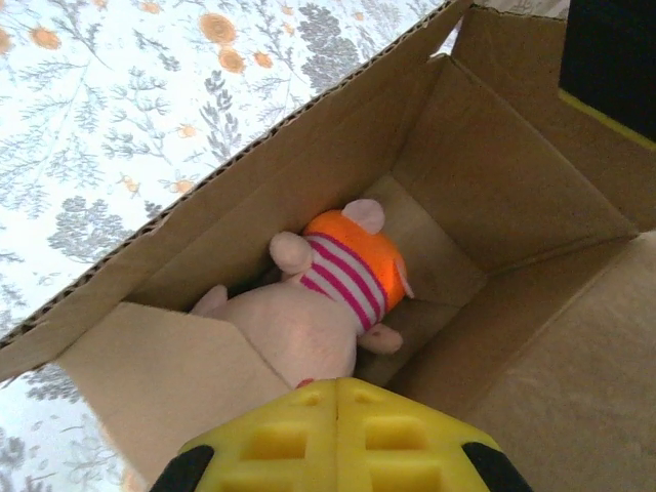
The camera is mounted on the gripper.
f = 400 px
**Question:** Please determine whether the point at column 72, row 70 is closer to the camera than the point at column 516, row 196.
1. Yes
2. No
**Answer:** 2

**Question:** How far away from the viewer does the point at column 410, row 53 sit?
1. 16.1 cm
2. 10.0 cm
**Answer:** 1

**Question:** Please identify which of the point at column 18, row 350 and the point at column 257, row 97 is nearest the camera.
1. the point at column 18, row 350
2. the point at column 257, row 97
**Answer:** 1

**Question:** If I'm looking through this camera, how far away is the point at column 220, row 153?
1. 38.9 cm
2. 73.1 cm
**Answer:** 1

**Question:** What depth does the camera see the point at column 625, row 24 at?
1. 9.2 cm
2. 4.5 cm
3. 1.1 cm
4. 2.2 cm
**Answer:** 1

